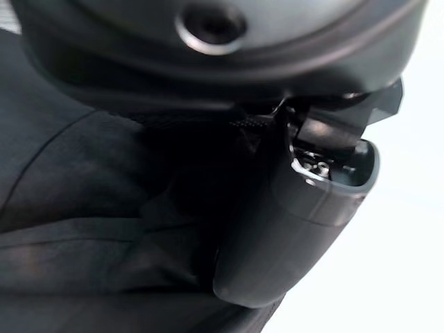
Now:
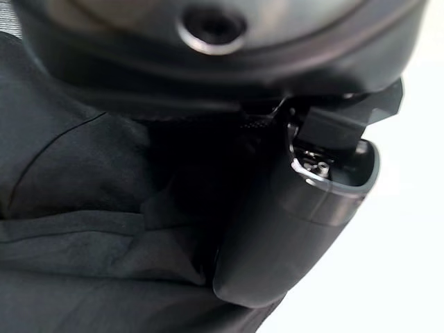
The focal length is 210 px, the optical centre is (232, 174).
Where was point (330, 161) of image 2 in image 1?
on the gripper
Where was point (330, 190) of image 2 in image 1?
on the gripper
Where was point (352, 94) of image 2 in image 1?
on the gripper
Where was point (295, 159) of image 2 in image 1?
on the gripper
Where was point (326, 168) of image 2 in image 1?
on the gripper
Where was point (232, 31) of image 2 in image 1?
on the gripper
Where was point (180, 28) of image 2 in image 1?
on the gripper
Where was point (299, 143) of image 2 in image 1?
on the gripper
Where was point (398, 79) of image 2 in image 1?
on the gripper
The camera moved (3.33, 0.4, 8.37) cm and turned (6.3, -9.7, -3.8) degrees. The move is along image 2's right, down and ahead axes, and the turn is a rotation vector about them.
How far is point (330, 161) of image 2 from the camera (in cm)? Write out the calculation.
Match in image 1: it moves with the camera, so can't triangulate
Estimated depth ≈ 6.3 cm
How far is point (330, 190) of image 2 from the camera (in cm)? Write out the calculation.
Match in image 1: it moves with the camera, so can't triangulate
Estimated depth ≈ 5.6 cm
